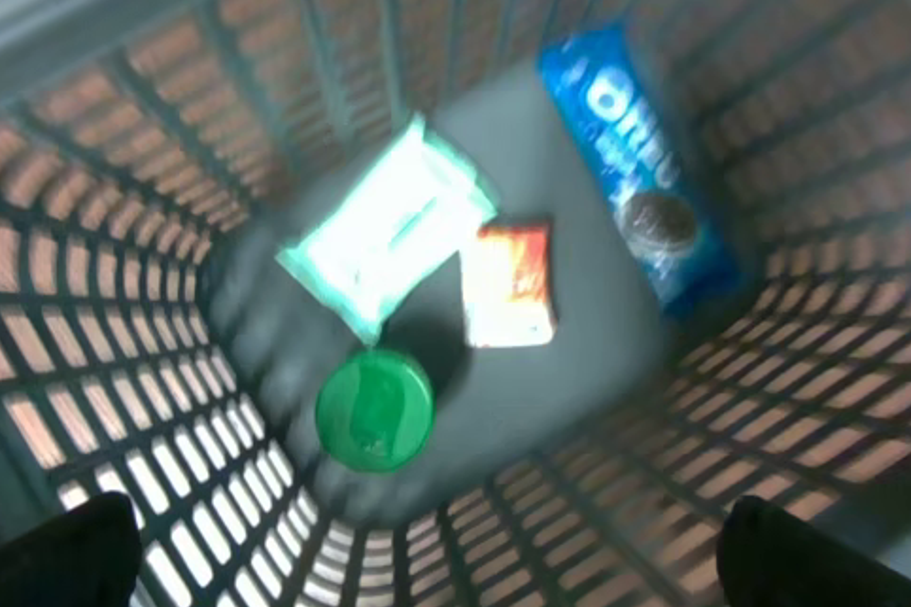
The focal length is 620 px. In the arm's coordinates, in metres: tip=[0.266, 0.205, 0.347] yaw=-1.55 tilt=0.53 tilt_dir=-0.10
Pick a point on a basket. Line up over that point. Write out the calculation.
Basket: at (87, 118)
Spot straight below the gripper: (392, 402)
Offset right in the image ~ -0.115 m
Offset up in the image ~ 0.111 m
Image right, in the arm's axes = (cos(yaw), sin(yaw)) = (cos(-1.55), sin(-1.55)) = (0.021, -1.000)
Image up, in the arm's axes = (-sin(yaw), cos(yaw)) = (1.000, 0.021)
Move = offset right * image right + offset up * image up = -0.115 * (0.021, -1.000) + 0.111 * (1.000, 0.021) = (0.109, 0.117) m
Goal = tip + move = (0.266, 0.205) + (0.109, 0.117) = (0.375, 0.322) m
Length of the move = sqrt(0.109**2 + 0.117**2) = 0.160 m
Lined up before moving (within 0.02 m)? 0.160 >= 0.02, so no
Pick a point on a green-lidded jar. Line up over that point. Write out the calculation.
Green-lidded jar: at (377, 396)
Spot straight below the gripper: (392, 402)
Offset right in the image ~ -0.008 m
Offset up in the image ~ 0.003 m
Image right, in the arm's axes = (cos(yaw), sin(yaw)) = (cos(-1.55), sin(-1.55)) = (0.021, -1.000)
Image up, in the arm's axes = (-sin(yaw), cos(yaw)) = (1.000, 0.021)
Move = offset right * image right + offset up * image up = -0.008 * (0.021, -1.000) + 0.003 * (1.000, 0.021) = (0.003, 0.008) m
Goal = tip + move = (0.266, 0.205) + (0.003, 0.008) = (0.269, 0.213) m
Length of the move = sqrt(0.003**2 + 0.008**2) = 0.009 m
Lined up before moving (within 0.02 m)? 0.009 < 0.02, so yes
